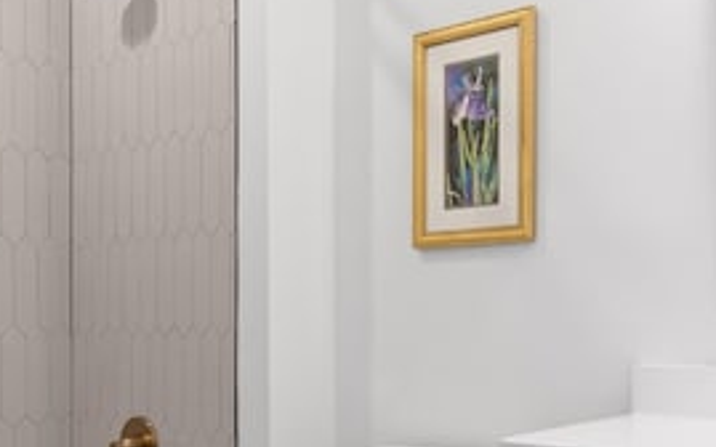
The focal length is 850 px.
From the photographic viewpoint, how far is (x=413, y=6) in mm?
2146

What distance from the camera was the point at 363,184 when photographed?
2187mm

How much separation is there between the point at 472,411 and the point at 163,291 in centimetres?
91

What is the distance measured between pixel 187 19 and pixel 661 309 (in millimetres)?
1417

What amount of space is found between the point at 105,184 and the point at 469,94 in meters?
1.13

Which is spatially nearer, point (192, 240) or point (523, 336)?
point (523, 336)

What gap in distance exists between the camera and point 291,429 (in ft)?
6.60

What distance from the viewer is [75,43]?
266 cm

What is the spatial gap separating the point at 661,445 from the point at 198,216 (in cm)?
137

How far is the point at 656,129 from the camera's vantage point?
5.64 ft

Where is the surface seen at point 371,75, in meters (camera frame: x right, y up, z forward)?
(0.04, 0.37, 2.22)

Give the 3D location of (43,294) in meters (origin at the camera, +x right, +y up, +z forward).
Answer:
(-0.91, -0.21, 2.52)

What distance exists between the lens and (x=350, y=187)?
2.18 metres

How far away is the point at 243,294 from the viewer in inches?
81.6

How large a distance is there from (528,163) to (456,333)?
16.7 inches

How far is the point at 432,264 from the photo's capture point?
2.04 metres

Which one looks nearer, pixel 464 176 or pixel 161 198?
pixel 464 176

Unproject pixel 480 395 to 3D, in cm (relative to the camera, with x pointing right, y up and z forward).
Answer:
(28, -39, 191)

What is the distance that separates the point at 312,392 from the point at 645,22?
112 centimetres

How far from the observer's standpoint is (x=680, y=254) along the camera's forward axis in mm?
1660

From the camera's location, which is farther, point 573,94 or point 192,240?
point 192,240
